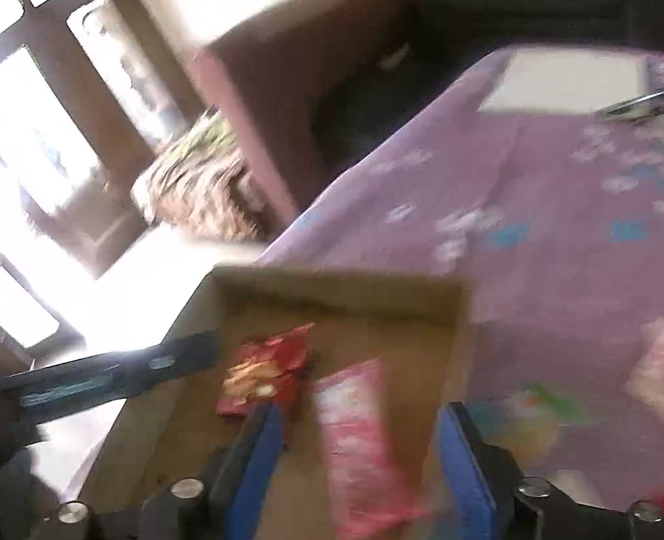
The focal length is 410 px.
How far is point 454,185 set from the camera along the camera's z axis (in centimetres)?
32.4

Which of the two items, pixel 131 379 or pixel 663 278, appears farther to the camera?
pixel 663 278

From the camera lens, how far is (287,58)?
3.873 feet

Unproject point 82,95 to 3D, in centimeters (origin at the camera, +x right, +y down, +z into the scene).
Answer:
(-176.4, -126.5, 227.7)

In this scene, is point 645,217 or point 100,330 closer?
point 645,217

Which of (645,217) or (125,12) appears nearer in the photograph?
(645,217)

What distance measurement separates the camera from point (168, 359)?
0.172 metres

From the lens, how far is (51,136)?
219.8 cm

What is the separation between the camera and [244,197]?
1558 mm

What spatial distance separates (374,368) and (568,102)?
357mm

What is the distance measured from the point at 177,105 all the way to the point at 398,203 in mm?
3111

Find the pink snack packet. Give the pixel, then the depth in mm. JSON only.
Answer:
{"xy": [360, 446], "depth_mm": 181}

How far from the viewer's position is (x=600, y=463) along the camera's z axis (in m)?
0.141

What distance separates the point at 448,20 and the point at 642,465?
153.2 cm

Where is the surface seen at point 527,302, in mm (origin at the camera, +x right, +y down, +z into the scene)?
(116, 18, 220)

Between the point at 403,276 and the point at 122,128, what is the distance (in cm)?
301.4

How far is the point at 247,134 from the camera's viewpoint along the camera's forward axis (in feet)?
4.141

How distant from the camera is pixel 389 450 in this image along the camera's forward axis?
0.602ft
